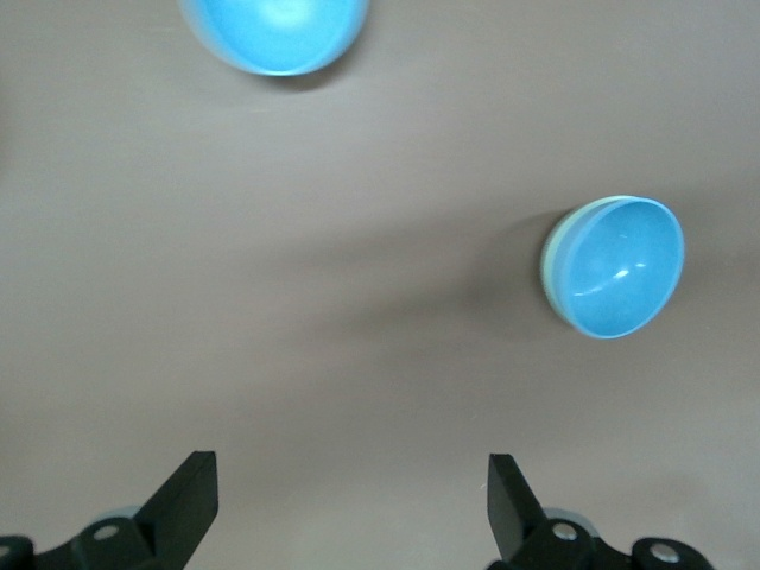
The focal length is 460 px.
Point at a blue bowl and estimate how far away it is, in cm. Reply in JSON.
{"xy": [613, 255], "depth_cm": 46.8}
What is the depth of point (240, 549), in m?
0.563
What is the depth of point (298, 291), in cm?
47.0
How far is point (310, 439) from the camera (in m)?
0.523
